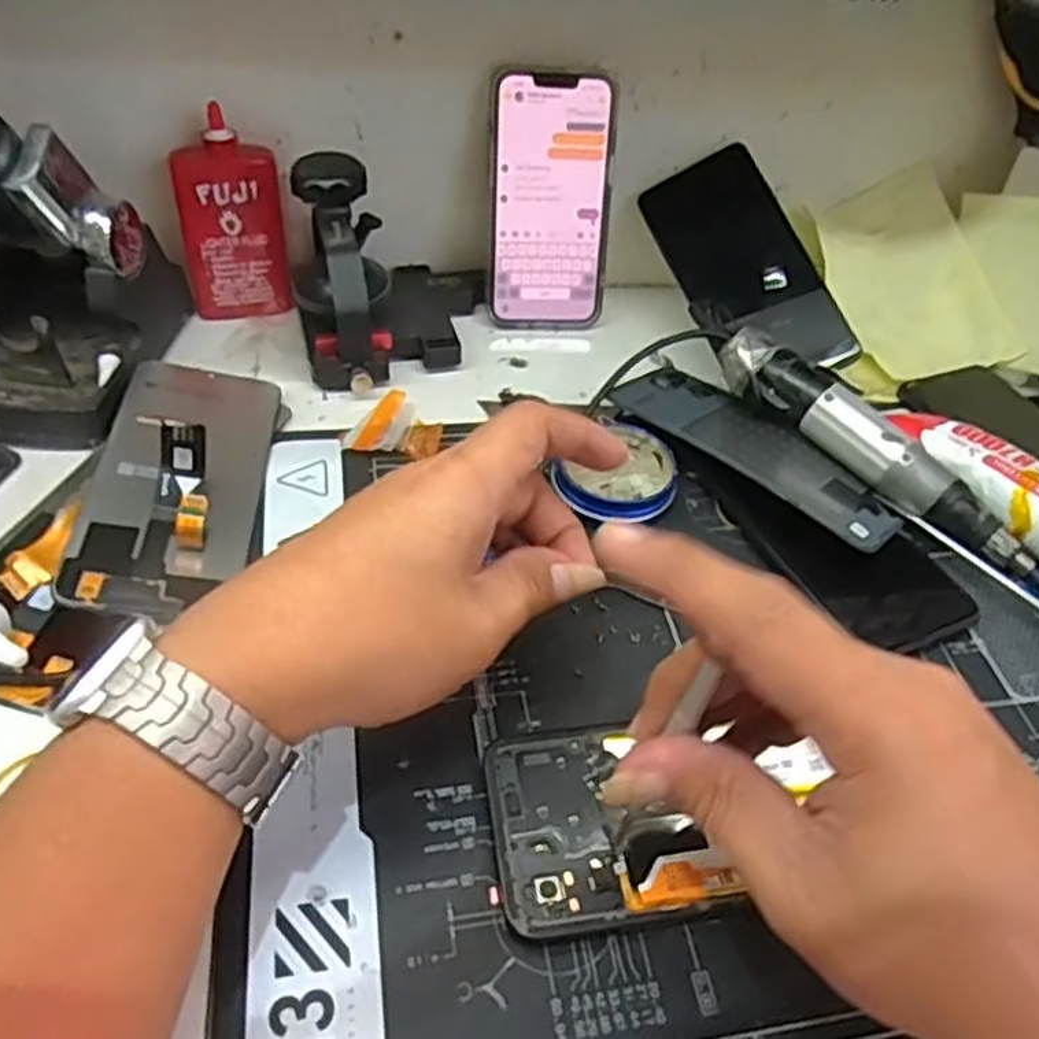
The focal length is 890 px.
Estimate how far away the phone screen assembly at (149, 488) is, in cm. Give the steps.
Opposite edges: (216, 371), (157, 623)
True size: about 12.4 cm
Size in the image = sqrt((216 - 157)^2 + (623 - 371)^2) = 259 px
Depth = focal length * true size / size in the image = 890 * 12.4 / 259 = 42.6 cm
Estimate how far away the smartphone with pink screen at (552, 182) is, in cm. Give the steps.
Opposite edges: (555, 71), (548, 329)
True size: about 15.8 cm
Size in the image = sqrt((555 - 548)^2 + (329 - 71)^2) = 258 px
Depth = focal length * true size / size in the image = 890 * 15.8 / 258 = 54.5 cm
